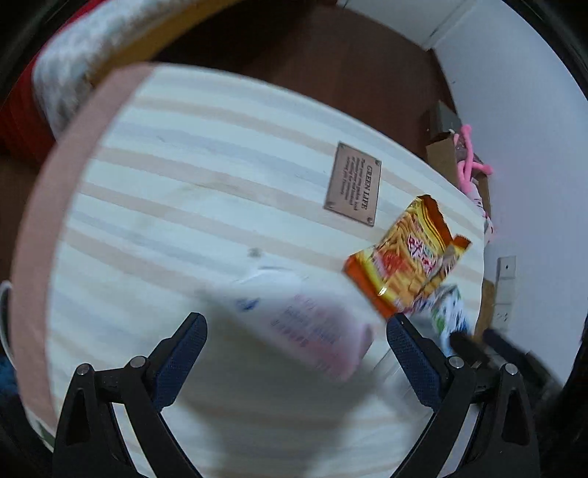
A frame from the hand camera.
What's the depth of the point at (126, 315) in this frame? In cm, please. 12.5 centimeters
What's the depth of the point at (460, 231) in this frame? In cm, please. 22.4 centimeters
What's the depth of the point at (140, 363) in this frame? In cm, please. 6.1 centimeters
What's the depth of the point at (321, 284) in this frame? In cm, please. 16.8 centimeters
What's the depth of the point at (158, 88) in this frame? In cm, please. 15.3 centimeters
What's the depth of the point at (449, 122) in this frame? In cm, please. 83.2 centimeters
